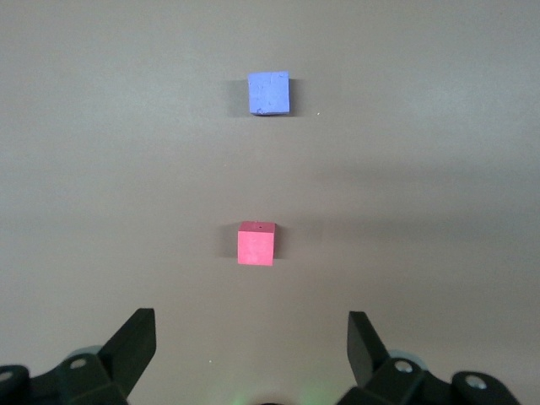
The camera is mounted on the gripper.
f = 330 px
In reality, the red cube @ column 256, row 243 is 0.063 metres wide.
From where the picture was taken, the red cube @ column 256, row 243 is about 0.552 metres away.
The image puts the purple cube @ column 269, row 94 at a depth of 0.497 metres.
